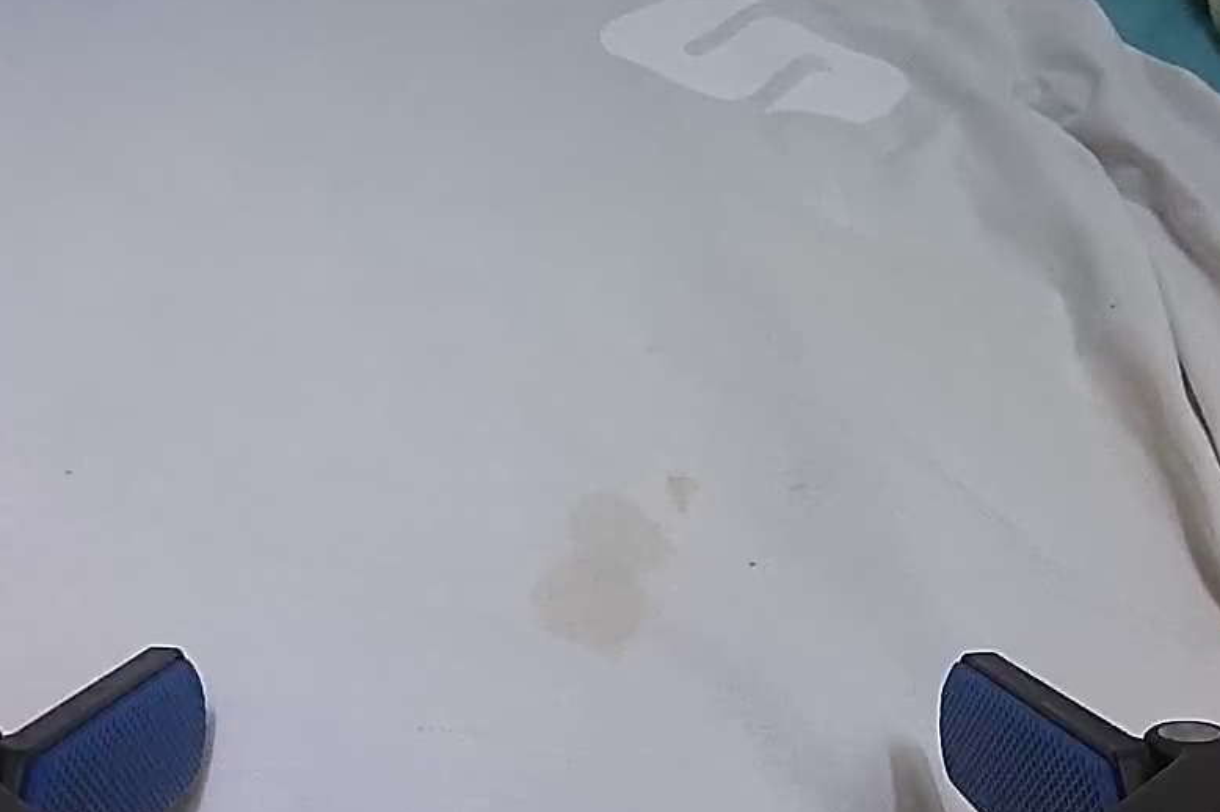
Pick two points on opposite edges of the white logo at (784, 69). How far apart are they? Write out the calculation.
True size ≈ 8.4 cm
Opposite edges: (632, 11), (891, 110)
Size in pixels = √((891 − 632)² + (110 − 11)²) = 277 px
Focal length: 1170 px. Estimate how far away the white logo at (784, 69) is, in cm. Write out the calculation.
Depth = focal length × true size / size in pixels = 1170 × 8.4 / 277 = 35.5 cm
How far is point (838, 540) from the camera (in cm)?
21.0
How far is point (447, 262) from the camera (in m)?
0.237
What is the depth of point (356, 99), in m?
0.274
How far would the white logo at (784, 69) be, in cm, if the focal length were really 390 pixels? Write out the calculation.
Depth = focal length × true size / size in pixels = 390 × 8.4 / 277 = 11.8 cm
